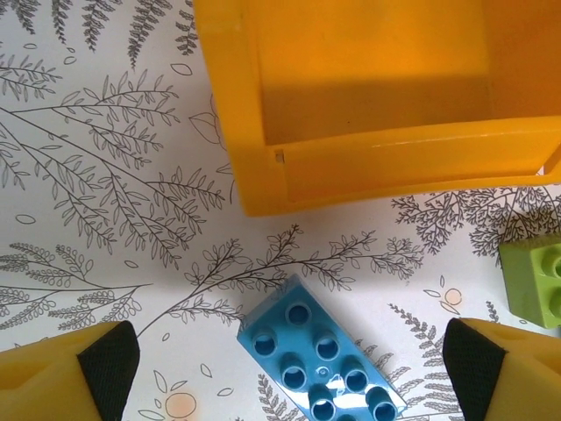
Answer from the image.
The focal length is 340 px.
To help someone find the lime lego located at (536, 281), should I tell them to look right of the blue lego located at (319, 360) in the image?
[a] yes [b] no

[a]

If a robot mixed up left and right and fetched what it thought was the left one of the lime lego located at (536, 281) and the blue lego located at (319, 360) in this image, which would it bring, the blue lego located at (319, 360) or the lime lego located at (536, 281)?
[a] the lime lego [b] the blue lego

[a]

